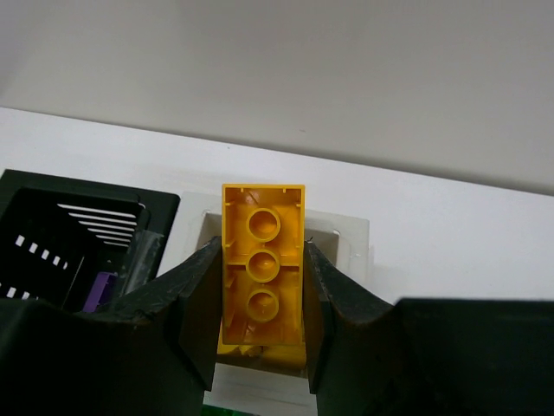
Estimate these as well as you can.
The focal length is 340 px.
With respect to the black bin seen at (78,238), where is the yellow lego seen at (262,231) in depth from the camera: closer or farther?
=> Closer
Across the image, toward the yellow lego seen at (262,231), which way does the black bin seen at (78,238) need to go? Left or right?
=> Right
